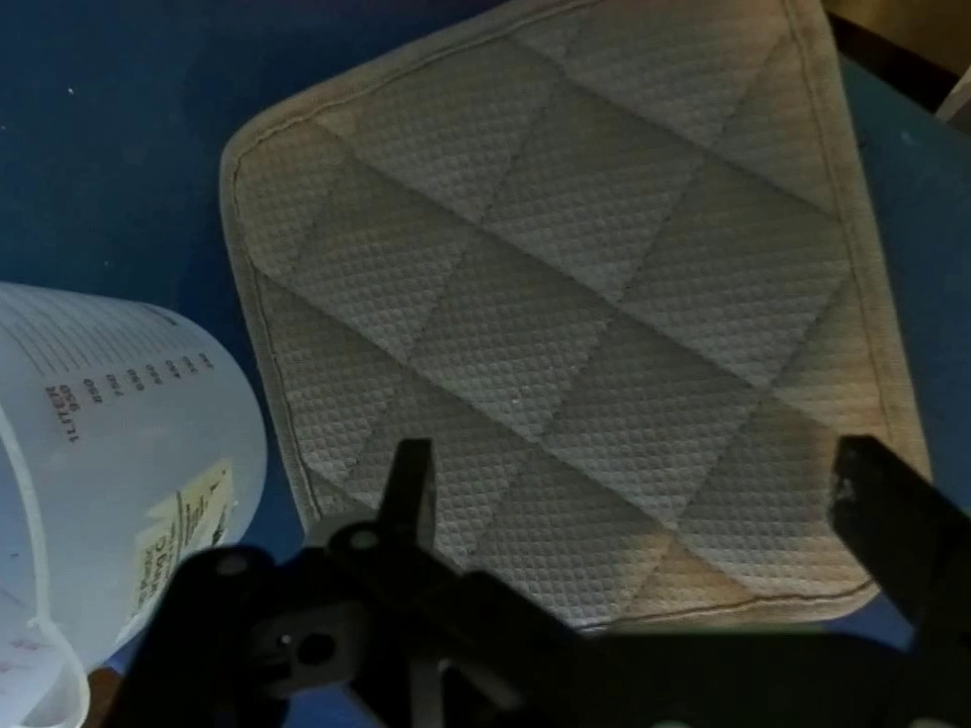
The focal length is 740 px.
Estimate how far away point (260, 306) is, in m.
0.277
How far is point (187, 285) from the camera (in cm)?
28.8
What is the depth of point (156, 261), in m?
0.290
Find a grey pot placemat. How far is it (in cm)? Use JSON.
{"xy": [554, 314], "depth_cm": 24.9}
